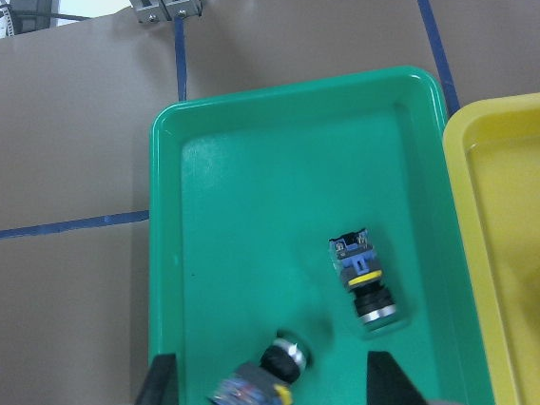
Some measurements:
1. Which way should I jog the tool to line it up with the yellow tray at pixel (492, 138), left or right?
Right
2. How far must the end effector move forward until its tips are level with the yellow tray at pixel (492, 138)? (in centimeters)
21.5 cm
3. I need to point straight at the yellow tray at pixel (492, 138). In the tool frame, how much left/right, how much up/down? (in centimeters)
Right: 19.7 cm; up: 9.7 cm
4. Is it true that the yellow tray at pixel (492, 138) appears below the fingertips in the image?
No
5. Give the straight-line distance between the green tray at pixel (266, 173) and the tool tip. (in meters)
0.254 m
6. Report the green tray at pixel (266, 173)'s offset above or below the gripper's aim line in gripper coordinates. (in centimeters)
Up: 6.7 cm
